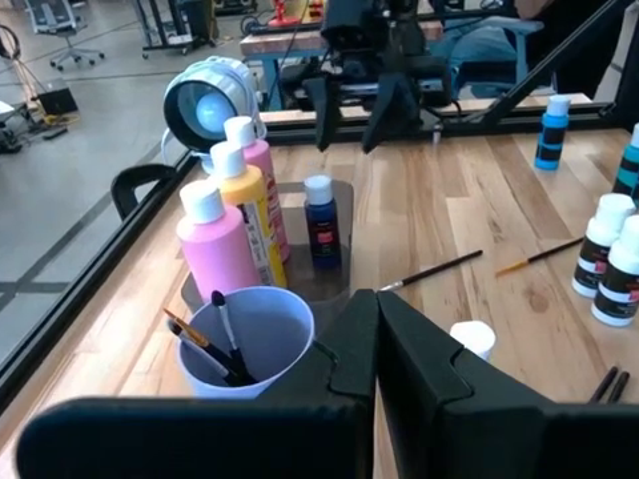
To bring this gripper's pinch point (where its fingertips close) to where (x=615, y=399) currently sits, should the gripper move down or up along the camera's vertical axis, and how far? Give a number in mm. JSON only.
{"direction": "down", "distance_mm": 102}

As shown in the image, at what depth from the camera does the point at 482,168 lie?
0.640m

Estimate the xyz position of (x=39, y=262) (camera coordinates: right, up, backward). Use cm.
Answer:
(-137.5, -11.5, -215.7)

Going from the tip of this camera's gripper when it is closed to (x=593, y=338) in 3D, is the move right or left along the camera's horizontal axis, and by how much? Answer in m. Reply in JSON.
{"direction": "right", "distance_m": 0.225}

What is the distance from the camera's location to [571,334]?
14.64 inches

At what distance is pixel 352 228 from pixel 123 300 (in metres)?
0.270

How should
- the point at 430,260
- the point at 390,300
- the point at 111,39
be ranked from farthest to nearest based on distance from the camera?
the point at 111,39, the point at 430,260, the point at 390,300

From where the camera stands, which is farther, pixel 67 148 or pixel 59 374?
pixel 67 148

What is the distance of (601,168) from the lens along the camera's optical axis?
597mm

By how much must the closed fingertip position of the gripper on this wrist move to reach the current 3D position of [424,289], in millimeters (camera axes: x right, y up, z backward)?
(94, -32, -335)

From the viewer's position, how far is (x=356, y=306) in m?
0.092

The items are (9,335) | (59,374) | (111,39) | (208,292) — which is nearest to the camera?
(208,292)

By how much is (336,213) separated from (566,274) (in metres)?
0.248

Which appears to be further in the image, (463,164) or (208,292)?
(463,164)

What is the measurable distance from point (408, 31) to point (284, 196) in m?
0.222

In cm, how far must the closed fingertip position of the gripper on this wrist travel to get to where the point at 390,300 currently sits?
1.4

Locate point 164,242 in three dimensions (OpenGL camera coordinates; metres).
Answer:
(-0.203, -0.004, -0.574)

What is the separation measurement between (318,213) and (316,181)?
0.033 meters

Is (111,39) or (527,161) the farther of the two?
(111,39)

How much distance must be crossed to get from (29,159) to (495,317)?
12.549 feet

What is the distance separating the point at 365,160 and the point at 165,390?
46.9 centimetres

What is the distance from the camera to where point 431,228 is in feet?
1.738

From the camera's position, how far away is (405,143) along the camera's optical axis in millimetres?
744

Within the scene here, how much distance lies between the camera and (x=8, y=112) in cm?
368.5

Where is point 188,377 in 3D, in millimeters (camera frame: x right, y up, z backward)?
(-68, -72, -227)

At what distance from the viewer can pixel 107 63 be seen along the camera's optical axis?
17.745 ft

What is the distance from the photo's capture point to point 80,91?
476.0 centimetres
